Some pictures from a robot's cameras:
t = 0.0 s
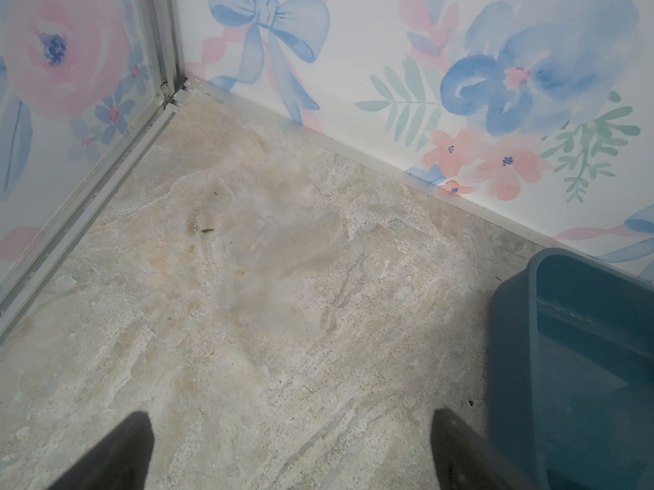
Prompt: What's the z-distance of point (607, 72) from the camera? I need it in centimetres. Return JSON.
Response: {"result_cm": 31.9}

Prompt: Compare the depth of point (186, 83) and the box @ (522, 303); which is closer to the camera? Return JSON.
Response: {"result": "box @ (522, 303)"}

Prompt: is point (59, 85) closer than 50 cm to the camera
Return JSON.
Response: {"result": true}

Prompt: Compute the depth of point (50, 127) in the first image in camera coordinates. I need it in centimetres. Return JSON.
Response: {"result_cm": 26.5}

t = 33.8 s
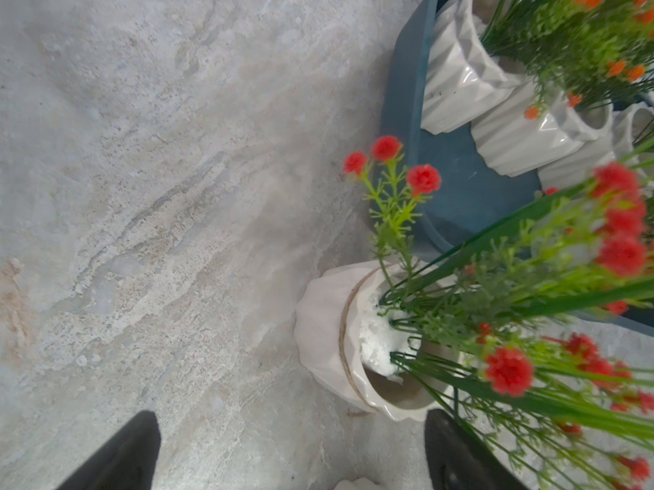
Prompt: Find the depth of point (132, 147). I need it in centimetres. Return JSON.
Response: {"result_cm": 19.5}

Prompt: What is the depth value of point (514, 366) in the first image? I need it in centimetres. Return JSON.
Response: {"result_cm": 29.2}

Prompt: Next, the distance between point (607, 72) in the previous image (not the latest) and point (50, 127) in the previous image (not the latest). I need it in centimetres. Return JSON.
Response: {"result_cm": 53.0}

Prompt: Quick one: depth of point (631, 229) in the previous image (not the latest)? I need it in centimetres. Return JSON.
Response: {"result_cm": 44.5}

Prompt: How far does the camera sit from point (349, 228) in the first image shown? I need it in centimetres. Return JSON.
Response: {"result_cm": 36.3}

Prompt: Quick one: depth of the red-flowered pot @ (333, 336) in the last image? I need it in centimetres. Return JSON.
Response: {"result_cm": 17.8}

